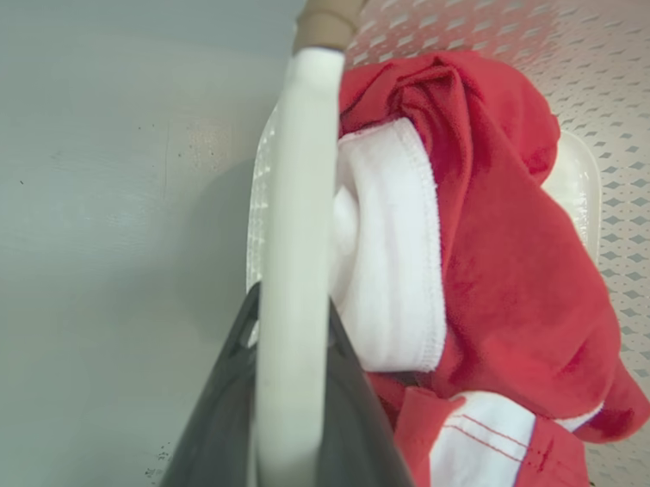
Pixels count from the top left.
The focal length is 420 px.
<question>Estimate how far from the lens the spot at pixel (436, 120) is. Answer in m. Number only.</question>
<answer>0.145</answer>
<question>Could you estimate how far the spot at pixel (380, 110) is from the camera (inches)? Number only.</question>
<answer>6.1</answer>
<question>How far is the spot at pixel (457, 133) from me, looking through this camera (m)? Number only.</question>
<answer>0.139</answer>
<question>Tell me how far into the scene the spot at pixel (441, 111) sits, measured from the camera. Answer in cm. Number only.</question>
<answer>14.3</answer>
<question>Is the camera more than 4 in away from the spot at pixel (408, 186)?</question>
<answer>yes</answer>
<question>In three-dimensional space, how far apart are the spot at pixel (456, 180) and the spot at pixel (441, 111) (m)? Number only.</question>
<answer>0.023</answer>
